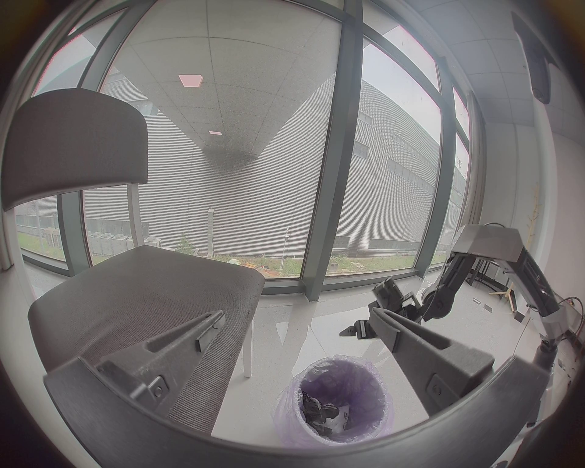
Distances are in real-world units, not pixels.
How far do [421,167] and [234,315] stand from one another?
5.539 feet

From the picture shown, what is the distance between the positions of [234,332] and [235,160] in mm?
727

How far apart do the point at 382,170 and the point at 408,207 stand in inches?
18.93

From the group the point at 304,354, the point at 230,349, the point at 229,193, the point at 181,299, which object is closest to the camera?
the point at 230,349

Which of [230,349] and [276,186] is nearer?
[230,349]

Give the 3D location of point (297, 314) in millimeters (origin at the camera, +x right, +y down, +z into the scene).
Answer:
(18, 438, 805)

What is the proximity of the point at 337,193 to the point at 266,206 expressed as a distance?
0.369 m

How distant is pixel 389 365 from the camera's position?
0.514 meters

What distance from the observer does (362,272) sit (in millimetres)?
1236

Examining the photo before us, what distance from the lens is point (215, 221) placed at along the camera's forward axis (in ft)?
2.456

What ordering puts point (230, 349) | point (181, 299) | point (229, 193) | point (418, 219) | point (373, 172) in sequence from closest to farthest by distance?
1. point (230, 349)
2. point (181, 299)
3. point (229, 193)
4. point (373, 172)
5. point (418, 219)

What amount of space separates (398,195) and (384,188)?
0.185 meters

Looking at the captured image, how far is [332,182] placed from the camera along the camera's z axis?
2.479 feet

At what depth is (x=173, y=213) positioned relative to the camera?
661mm

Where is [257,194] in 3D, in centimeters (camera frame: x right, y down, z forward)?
(-18.5, -20.2, 77.8)

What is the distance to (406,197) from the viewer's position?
1.142 m

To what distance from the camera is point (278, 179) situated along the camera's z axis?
30.99 inches

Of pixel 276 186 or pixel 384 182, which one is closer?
pixel 276 186

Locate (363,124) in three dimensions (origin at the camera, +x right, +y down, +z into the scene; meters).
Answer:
(0.453, -0.714, 0.843)

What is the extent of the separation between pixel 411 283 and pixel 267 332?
144.4 cm

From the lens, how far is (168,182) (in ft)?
1.997

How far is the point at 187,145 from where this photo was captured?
23.71 inches

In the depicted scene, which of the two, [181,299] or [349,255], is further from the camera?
[349,255]
